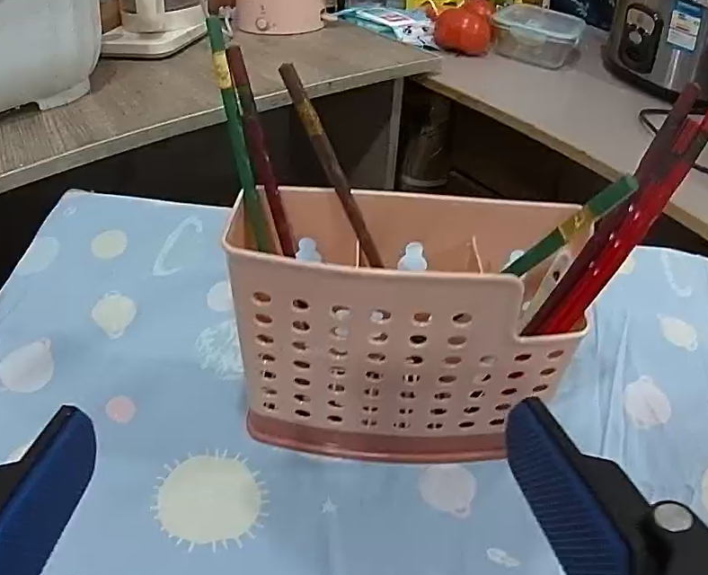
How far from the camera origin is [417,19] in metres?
0.86

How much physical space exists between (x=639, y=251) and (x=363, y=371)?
337 mm

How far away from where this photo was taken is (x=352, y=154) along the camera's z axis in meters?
0.95

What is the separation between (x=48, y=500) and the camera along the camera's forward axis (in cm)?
8.1

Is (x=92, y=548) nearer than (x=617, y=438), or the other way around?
(x=92, y=548)

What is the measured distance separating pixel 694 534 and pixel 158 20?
80.1cm

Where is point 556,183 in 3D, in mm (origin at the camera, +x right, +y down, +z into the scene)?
(311, -153, 796)

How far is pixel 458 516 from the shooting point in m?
0.30

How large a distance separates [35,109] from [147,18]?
210 millimetres

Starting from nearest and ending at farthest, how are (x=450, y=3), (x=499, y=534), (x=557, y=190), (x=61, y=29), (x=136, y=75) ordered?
(x=499, y=534)
(x=61, y=29)
(x=136, y=75)
(x=557, y=190)
(x=450, y=3)

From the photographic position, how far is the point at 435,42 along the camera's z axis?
0.85 meters

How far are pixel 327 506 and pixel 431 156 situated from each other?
76.4 cm

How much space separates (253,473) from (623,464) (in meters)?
0.24

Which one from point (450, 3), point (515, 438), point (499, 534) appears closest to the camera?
point (515, 438)

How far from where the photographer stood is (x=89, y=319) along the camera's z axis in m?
0.39

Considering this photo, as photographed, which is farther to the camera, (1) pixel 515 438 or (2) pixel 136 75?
(2) pixel 136 75

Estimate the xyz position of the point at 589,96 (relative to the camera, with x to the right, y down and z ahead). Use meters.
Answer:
(0.363, -0.280, 0.749)

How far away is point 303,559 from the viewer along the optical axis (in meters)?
0.28

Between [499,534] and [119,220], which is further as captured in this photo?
[119,220]

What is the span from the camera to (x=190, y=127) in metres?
0.56

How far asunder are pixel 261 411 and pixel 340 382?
62 millimetres

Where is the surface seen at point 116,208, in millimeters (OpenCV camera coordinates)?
(-228, -74, 495)

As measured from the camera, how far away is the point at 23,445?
0.30 meters
